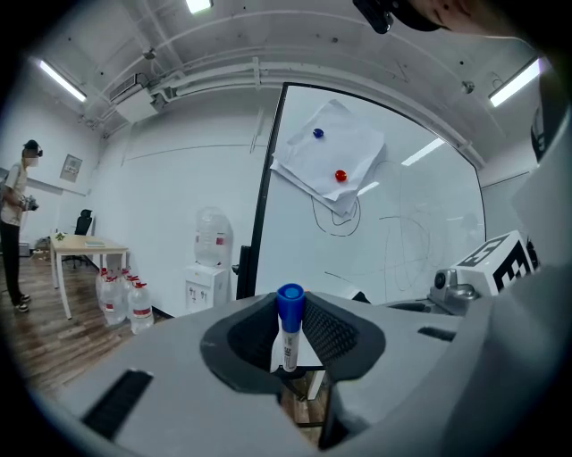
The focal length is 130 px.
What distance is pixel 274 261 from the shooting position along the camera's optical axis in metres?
0.29

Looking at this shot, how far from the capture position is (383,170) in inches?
12.54

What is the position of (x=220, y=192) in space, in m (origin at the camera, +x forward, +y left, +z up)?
(1.290, 0.691, 0.368)

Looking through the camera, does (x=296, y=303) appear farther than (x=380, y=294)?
No

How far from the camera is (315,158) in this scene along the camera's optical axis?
0.31 metres

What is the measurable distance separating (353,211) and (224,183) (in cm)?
135.6

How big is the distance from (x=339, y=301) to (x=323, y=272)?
0.689ft

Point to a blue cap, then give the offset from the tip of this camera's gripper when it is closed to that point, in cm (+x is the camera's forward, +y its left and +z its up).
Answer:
(290, 308), offset (-1.3, 0.6, -1.0)

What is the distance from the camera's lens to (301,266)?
0.956ft

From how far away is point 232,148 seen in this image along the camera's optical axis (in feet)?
4.44

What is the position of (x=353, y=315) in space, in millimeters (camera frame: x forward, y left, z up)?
(65, -38, -50)

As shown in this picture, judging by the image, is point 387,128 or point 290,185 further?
point 387,128

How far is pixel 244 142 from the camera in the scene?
1.36 meters

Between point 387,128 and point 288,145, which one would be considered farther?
point 387,128

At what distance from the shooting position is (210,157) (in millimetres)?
1343

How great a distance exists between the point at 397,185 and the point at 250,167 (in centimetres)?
133.2

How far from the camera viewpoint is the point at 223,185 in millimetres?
1299

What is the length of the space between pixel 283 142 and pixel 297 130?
6.1 cm
